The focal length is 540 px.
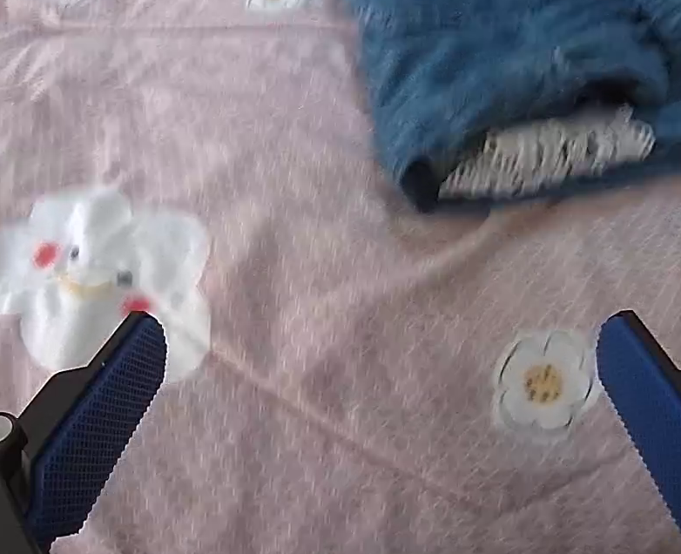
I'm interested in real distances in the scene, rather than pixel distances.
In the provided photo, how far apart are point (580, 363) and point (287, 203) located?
4.39 inches

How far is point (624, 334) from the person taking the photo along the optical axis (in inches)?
3.90

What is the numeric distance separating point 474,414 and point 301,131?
123mm

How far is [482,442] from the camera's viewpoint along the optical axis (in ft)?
0.49

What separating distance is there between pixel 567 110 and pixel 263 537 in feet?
0.55

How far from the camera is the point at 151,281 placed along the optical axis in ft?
0.56

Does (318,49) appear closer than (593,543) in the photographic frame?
No

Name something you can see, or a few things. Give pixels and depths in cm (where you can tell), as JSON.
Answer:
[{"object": "pink quilt", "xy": [223, 106], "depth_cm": 21.3}, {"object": "smiling white flower", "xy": [88, 267], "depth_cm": 17.2}, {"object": "small daisy", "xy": [541, 381], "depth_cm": 15.5}, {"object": "folded pants", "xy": [519, 37]}]

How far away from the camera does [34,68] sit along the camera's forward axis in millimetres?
232

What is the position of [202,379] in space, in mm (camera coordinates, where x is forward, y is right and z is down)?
(157, -41, 32)

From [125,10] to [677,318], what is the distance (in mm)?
321

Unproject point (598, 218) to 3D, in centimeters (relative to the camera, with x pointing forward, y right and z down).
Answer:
(17.9, 9.4, -1.9)

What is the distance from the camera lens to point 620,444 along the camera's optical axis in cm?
14.8

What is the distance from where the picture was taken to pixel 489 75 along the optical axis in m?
0.15

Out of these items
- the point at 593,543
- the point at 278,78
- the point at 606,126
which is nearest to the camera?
the point at 593,543

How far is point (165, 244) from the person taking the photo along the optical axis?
17.7cm

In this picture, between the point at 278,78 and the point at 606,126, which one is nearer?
the point at 606,126

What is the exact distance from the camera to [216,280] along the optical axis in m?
0.17
